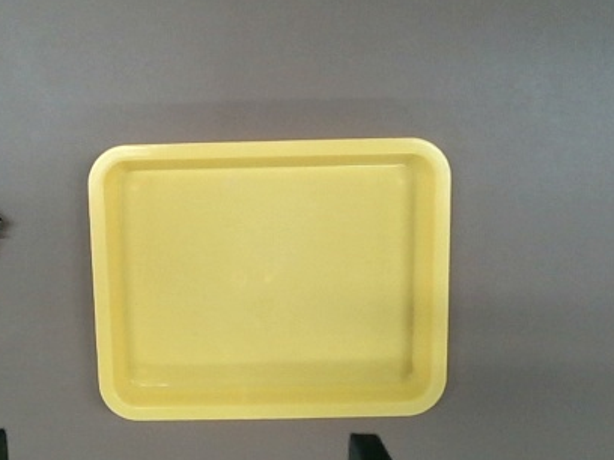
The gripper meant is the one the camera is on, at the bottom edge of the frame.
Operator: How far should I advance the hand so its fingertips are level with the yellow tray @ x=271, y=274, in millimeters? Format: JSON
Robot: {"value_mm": 410}
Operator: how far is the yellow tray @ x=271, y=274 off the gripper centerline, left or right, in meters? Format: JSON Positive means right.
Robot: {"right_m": 0.062}
